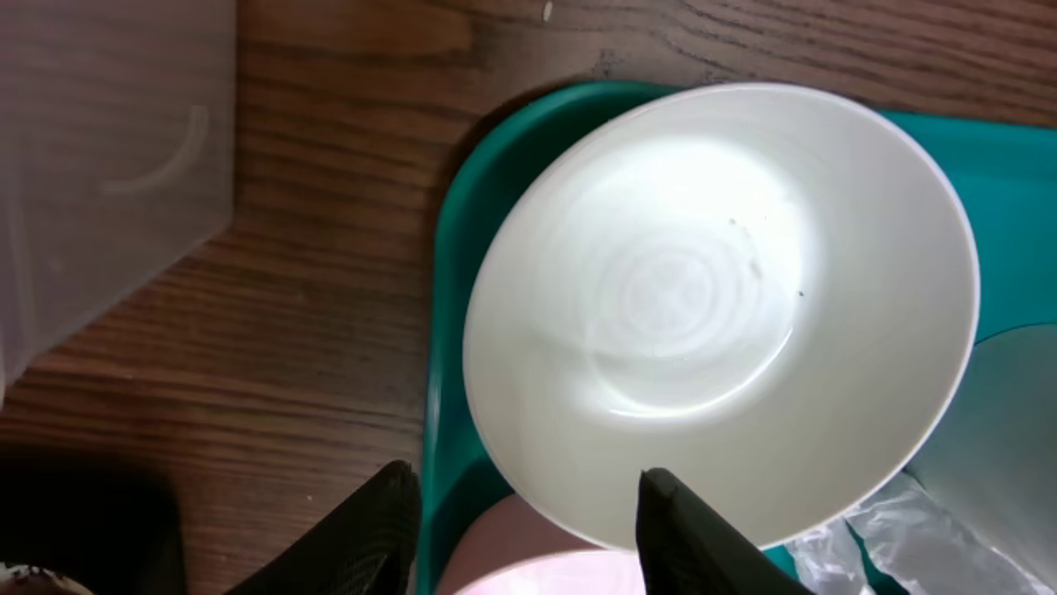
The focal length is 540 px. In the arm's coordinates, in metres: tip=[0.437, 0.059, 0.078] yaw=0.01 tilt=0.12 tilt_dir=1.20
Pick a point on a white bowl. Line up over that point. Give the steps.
White bowl: at (720, 319)
Spot straight below the gripper: (518, 368)
Gap right in the image: about 0.062 m
Gap up in the image: about 0.004 m
Image right, in the arm's axes = (cos(yaw), sin(yaw)) = (cos(0.01), sin(0.01)) = (1.000, 0.010)
Image up, in the arm's axes = (-sin(yaw), cos(yaw)) = (-0.010, 1.000)
Move = gap right * image right + gap up * image up = 0.062 * (1.000, 0.010) + 0.004 * (-0.010, 1.000) = (0.062, 0.005) m
Target = tip + move = (0.437, 0.059) + (0.062, 0.005) = (0.499, 0.064) m
Distance to move = sqrt(0.062^2 + 0.005^2) = 0.062 m
Lined up to begin with (within 0.02 m)? 0.062 >= 0.02, so no
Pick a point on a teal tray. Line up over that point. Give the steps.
Teal tray: at (996, 157)
Spot straight below the gripper: (518, 368)
Gap right in the image: about 0.146 m
Gap up in the image: about 0.052 m
Image right, in the arm's axes = (cos(yaw), sin(yaw)) = (cos(0.01), sin(0.01)) = (1.000, 0.010)
Image up, in the arm's axes = (-sin(yaw), cos(yaw)) = (-0.010, 1.000)
Move = gap right * image right + gap up * image up = 0.146 * (1.000, 0.010) + 0.052 * (-0.010, 1.000) = (0.145, 0.053) m
Target = tip + move = (0.437, 0.059) + (0.145, 0.053) = (0.582, 0.112) m
Distance to move = sqrt(0.145^2 + 0.053^2) = 0.154 m
Lined up to begin with (within 0.02 m)? 0.154 >= 0.02, so no
